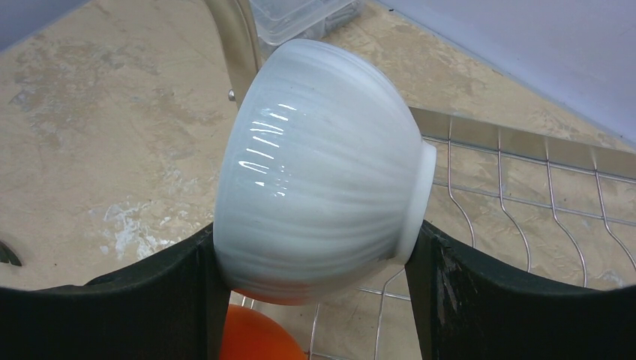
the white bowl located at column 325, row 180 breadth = 6.6 cm.
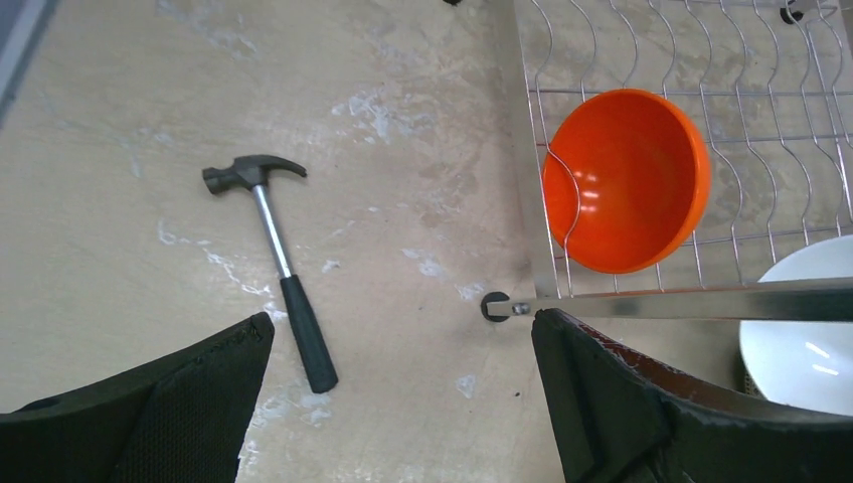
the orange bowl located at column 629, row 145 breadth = 10.4 cm.
